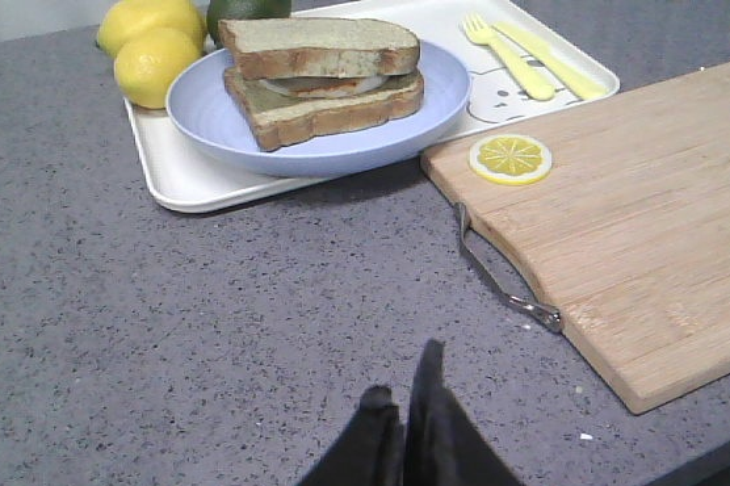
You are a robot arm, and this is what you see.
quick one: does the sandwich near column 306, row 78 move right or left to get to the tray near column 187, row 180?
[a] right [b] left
b

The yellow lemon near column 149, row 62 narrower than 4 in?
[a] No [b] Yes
b

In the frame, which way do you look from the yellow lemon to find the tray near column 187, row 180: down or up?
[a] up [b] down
b

